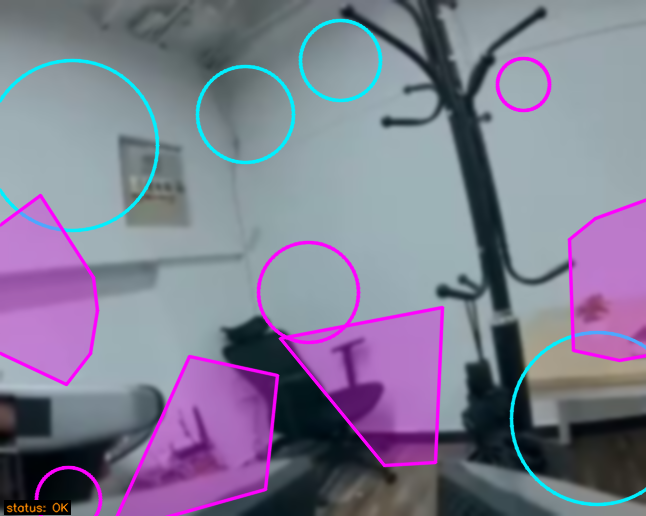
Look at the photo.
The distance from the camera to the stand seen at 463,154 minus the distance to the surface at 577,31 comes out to -0.83 metres.
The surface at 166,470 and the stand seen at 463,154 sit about 1.98 metres from each other.
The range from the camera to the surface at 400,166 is 1.96 metres.
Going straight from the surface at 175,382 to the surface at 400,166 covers 1.80 metres.
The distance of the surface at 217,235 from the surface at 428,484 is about 2.01 metres.
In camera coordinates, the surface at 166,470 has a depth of 1.62 metres.
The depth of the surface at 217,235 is 2.42 metres.
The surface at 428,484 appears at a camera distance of 1.45 metres.
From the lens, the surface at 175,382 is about 1.94 metres away.
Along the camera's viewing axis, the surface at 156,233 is 2.06 metres out.
